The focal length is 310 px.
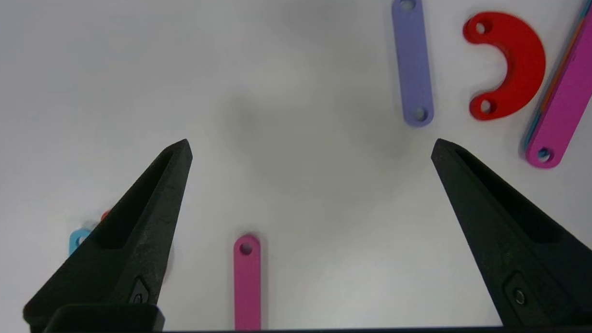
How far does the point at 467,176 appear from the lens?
3.80 inches

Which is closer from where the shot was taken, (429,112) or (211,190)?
(429,112)

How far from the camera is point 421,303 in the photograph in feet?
0.709

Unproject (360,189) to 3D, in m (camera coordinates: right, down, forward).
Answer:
(0.044, 0.016, 0.216)

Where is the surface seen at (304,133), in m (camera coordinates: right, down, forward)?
(0.006, -0.023, 0.217)

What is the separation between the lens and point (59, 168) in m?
0.235

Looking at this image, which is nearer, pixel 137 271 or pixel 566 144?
pixel 137 271

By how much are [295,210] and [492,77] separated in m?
0.159

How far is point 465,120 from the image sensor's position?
0.208 m

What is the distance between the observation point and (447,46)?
0.207 meters

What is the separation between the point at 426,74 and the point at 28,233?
0.319 m

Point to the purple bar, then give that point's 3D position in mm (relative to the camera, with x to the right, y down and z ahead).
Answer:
(412, 58), at (76, -70, 202)

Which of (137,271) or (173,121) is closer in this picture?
(137,271)

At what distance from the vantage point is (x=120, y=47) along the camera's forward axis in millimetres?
227

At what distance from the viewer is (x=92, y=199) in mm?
233

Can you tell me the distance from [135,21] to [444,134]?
0.772 ft

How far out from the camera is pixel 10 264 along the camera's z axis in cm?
24.2

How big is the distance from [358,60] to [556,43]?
0.416ft
